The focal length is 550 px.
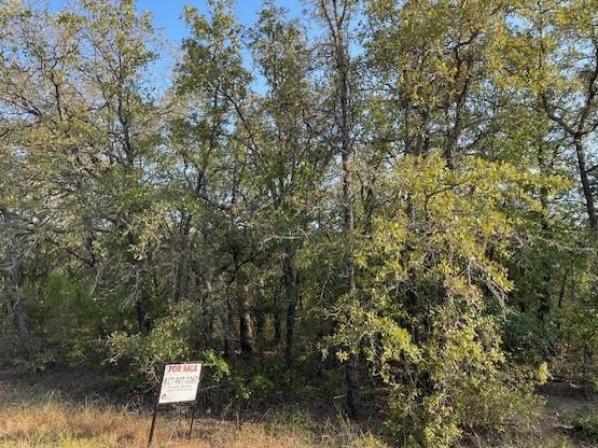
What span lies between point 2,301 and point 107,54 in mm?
6440

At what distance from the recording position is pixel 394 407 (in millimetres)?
8569

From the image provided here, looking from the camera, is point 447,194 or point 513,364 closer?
point 447,194

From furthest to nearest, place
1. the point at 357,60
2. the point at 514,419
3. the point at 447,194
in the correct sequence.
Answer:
the point at 357,60 > the point at 514,419 > the point at 447,194

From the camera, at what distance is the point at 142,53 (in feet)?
41.7

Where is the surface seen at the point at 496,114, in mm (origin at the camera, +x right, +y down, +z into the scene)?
(4225, -2343, 11936)

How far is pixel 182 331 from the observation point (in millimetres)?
10843

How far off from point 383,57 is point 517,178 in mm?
3768

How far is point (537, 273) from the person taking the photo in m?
11.4

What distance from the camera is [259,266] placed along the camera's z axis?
1285 centimetres

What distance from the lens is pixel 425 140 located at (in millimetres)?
10937

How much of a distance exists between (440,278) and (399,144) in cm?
418

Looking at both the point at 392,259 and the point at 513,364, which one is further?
the point at 513,364

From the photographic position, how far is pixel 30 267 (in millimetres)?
15380

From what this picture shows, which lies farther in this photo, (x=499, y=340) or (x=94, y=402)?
(x=94, y=402)

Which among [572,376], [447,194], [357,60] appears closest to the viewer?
[447,194]

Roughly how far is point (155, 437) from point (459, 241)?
5428 mm

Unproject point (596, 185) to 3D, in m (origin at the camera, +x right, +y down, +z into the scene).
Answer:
(6.83, -0.88, 12.81)

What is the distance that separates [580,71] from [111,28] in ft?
35.4

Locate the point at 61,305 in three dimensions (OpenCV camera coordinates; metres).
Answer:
(-6.51, 2.23, 14.86)

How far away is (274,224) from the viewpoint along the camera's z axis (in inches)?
440

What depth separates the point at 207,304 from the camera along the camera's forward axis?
11760 millimetres

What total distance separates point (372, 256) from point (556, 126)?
7.01 m
